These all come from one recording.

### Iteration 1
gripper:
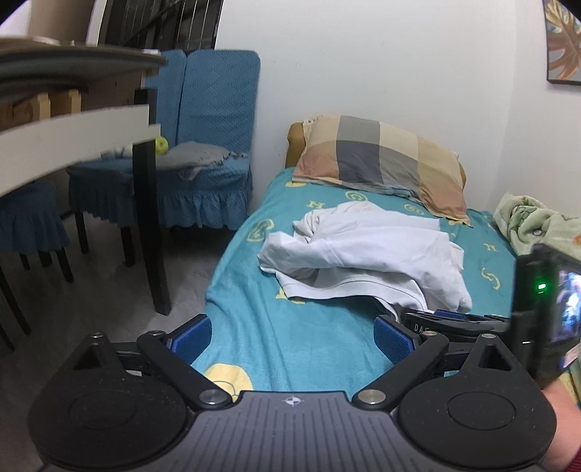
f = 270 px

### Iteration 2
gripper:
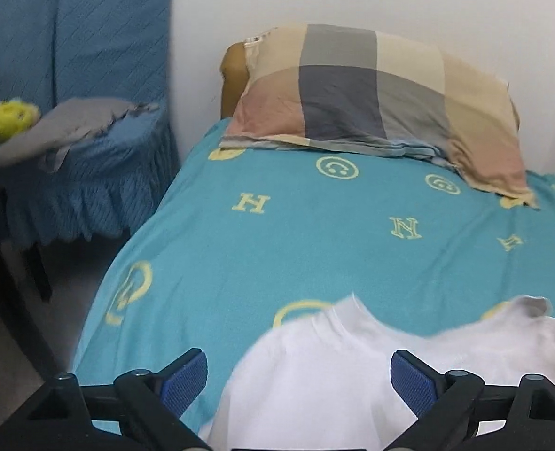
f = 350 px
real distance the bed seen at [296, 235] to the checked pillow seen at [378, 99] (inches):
16.9

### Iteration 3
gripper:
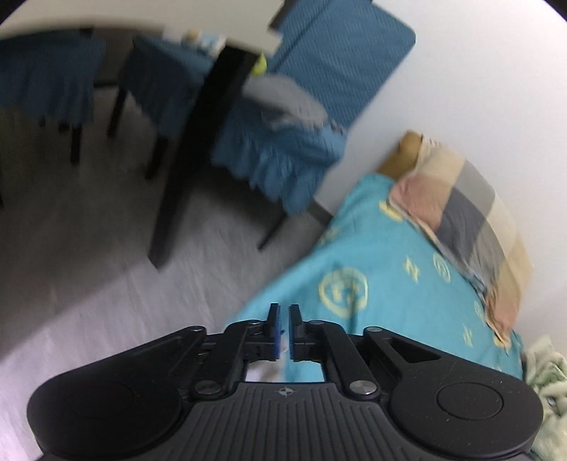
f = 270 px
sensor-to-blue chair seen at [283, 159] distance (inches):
27.5

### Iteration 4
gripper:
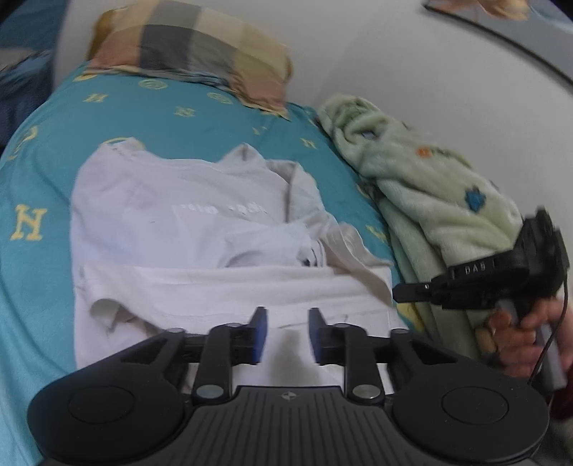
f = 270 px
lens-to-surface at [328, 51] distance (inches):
40.0

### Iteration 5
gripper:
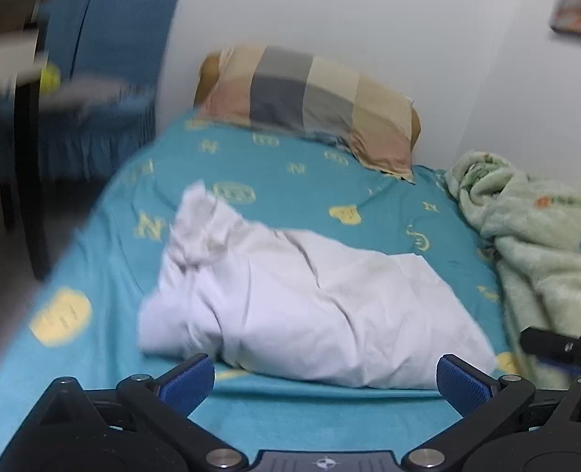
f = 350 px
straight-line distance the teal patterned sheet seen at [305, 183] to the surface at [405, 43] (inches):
34.3
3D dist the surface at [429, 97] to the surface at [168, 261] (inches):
50.2
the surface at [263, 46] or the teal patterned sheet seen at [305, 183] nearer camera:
teal patterned sheet seen at [305, 183]
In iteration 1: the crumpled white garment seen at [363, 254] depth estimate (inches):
14.7
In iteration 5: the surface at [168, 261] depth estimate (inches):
14.1
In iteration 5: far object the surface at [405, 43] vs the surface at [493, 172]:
surface at [405, 43]
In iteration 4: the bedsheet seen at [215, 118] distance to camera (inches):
21.1
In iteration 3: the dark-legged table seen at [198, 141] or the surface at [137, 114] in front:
dark-legged table seen at [198, 141]
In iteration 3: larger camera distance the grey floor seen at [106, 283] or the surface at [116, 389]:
grey floor seen at [106, 283]
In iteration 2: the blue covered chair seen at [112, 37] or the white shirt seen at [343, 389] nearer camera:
white shirt
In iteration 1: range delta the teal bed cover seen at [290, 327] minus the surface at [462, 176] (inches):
-29.0
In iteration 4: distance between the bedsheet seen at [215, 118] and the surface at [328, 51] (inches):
34.5
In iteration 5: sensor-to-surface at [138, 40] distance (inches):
43.3
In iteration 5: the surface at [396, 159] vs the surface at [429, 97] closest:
surface at [396, 159]
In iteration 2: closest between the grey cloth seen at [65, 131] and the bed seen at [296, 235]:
bed
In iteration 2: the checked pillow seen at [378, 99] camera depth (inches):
25.9
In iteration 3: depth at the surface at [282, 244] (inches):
39.5
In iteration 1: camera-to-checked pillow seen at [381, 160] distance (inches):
38.2
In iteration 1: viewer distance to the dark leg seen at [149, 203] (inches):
28.6
